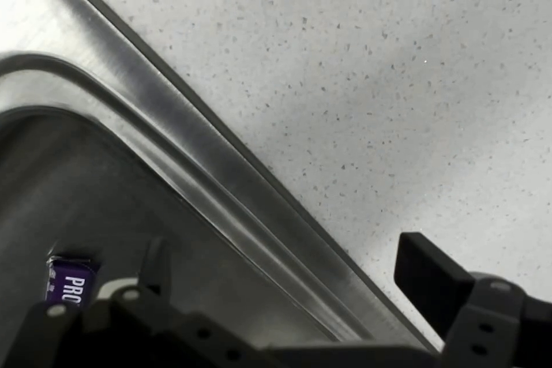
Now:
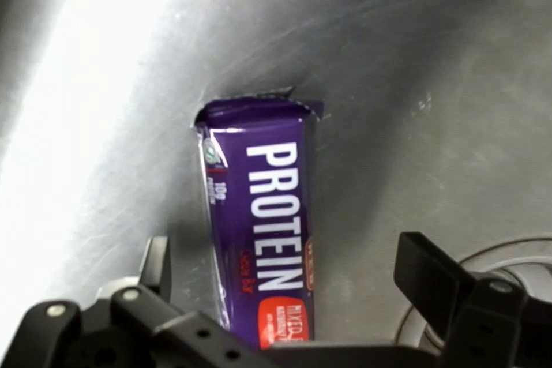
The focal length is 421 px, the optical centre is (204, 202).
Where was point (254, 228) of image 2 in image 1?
hidden
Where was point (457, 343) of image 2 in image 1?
on the gripper
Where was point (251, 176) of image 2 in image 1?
[64, 286]
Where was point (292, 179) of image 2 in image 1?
[80, 290]
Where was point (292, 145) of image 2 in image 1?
[83, 279]
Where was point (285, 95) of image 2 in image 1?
[89, 255]
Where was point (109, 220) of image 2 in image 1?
[0, 284]
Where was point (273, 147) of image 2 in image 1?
[76, 278]
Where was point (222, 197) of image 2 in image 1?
[51, 290]
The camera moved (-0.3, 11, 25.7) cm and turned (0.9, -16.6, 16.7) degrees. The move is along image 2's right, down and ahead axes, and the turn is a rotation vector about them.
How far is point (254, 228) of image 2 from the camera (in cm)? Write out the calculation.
In image 1: hidden, so can't triangulate
Estimated depth ≈ 15.5 cm
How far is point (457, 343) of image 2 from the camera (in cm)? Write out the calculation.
In image 1: it moves with the camera, so can't triangulate
Estimated depth ≈ 8.4 cm
